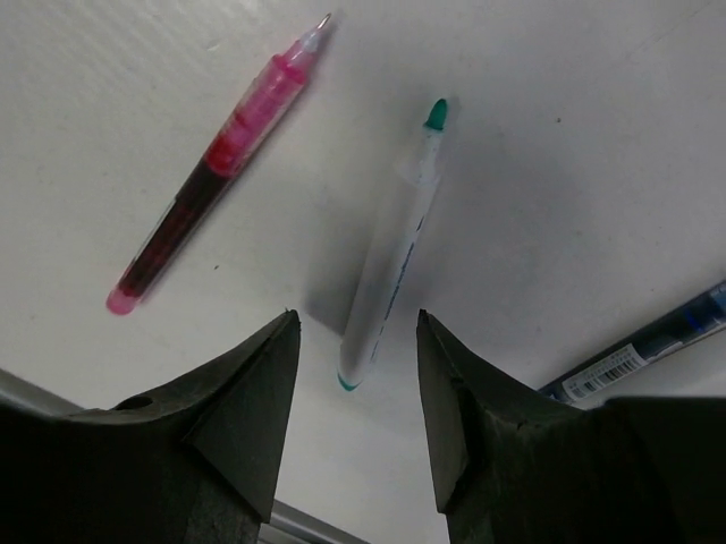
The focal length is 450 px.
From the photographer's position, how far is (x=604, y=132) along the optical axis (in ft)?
0.361

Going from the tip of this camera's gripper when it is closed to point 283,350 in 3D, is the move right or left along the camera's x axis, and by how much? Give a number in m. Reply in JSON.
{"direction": "left", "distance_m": 0.020}

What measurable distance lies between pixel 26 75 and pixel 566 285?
0.534 ft

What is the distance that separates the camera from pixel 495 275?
14.2 centimetres

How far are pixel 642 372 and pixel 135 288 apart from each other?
0.181m

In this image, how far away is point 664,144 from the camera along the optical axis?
0.111m

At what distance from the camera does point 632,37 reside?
0.097 m

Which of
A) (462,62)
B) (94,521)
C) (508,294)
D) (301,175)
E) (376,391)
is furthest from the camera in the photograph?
(376,391)

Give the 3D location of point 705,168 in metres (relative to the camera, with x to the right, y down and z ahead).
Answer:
(0.086, -0.026, 0.114)

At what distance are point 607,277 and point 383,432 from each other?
0.396ft

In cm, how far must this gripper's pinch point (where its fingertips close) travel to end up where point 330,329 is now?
1.8

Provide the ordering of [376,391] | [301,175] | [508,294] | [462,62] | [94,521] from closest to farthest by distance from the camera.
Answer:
[94,521], [462,62], [301,175], [508,294], [376,391]

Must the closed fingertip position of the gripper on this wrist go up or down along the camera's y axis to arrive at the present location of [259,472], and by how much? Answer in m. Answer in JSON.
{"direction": "down", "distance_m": 0.028}

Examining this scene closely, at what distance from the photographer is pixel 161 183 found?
12.9 cm

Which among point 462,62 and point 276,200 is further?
point 276,200

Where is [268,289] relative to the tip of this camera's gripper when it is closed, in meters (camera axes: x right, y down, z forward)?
(-0.030, -0.012, 0.004)

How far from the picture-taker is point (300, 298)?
0.509ft

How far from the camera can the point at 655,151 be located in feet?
0.368

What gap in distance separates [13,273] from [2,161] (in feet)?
0.160

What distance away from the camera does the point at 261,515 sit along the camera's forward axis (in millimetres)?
104

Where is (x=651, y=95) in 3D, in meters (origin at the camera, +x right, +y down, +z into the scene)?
(0.066, -0.041, 0.104)

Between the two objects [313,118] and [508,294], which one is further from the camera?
[508,294]

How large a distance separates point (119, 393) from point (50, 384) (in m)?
0.032

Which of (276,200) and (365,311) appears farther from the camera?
(365,311)

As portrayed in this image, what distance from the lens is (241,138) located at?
0.366 feet

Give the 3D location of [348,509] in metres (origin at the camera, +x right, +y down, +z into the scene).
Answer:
(-0.014, 0.144, 0.265)

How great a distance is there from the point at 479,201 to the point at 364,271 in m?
0.043
